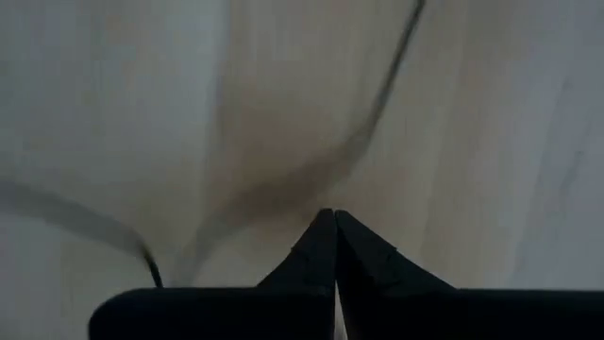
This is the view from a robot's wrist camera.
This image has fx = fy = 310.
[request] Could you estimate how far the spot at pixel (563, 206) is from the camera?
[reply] 12.6 cm.
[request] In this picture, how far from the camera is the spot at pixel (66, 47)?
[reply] 9.6 cm.
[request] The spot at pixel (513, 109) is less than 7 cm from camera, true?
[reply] No.
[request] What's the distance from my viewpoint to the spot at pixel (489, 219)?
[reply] 12.3 cm.
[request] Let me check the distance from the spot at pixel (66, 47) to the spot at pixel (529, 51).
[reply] 16.0 cm.
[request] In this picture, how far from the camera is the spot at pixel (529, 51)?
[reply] 11.3 cm.
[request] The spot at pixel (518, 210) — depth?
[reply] 12.4 cm.
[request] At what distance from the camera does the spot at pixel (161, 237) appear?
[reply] 10.9 cm.
